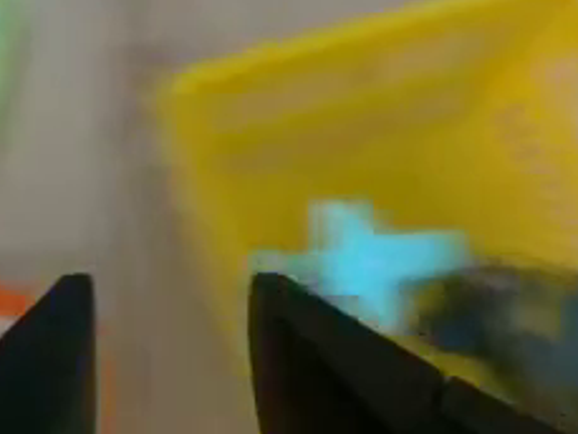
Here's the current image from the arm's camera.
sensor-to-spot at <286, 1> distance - 11 inches.
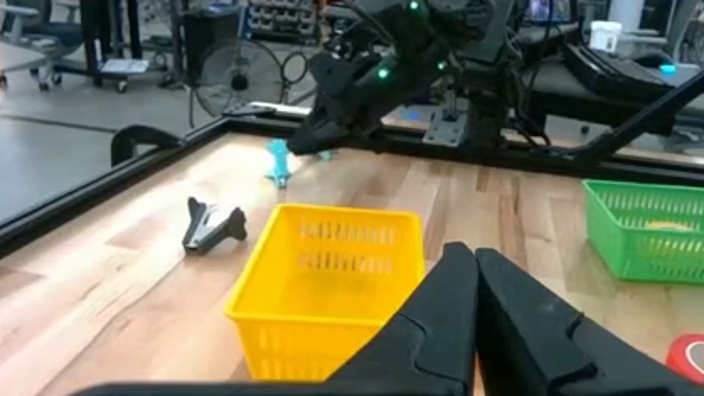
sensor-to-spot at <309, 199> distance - 24 inches.
